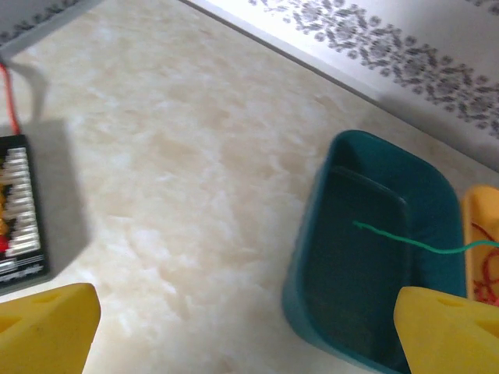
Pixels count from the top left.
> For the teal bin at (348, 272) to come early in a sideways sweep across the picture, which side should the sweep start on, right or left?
Right
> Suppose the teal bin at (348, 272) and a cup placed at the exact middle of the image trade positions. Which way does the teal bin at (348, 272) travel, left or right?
Left
